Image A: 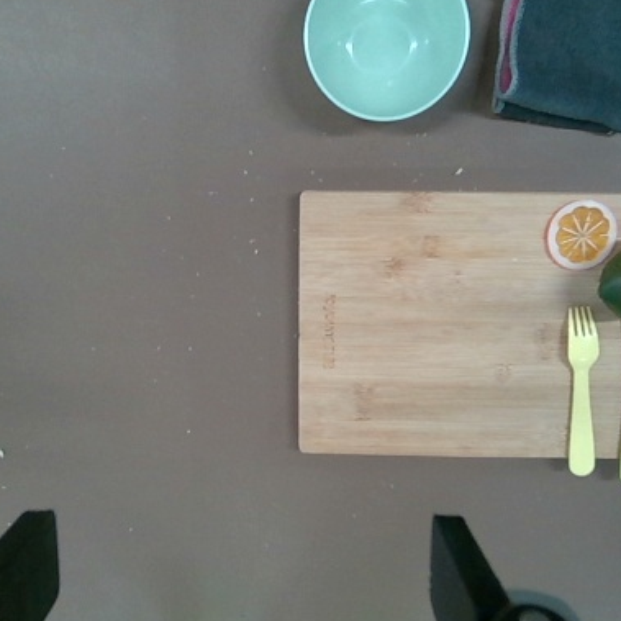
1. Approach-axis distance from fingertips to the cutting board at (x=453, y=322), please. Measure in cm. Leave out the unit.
38.4
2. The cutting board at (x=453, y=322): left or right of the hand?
right
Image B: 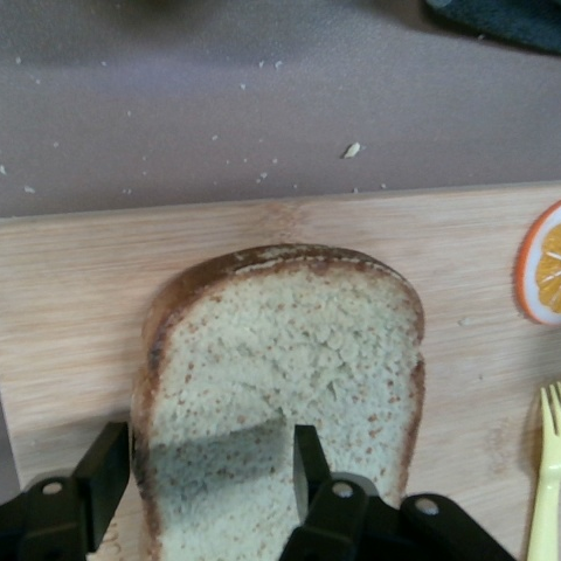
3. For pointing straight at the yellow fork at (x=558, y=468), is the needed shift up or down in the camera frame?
down
